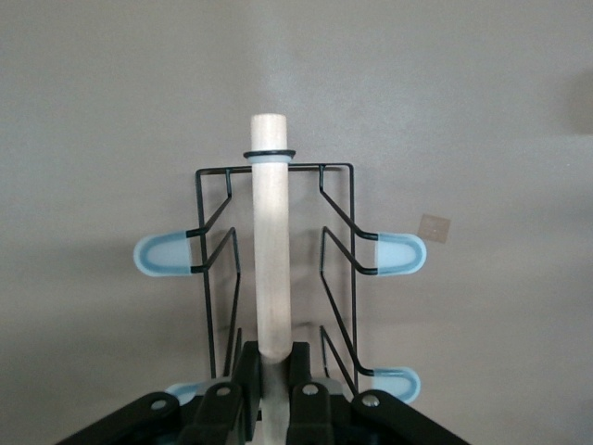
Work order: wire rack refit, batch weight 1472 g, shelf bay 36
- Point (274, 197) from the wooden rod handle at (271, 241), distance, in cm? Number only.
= 1.6
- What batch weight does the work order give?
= The work order gives a batch weight of 1472 g.
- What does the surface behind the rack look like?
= Plain, smooth and grey
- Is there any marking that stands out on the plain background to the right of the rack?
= A small brownish square patch
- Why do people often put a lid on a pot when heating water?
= To make it boil faster
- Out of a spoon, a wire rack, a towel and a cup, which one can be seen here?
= Rack
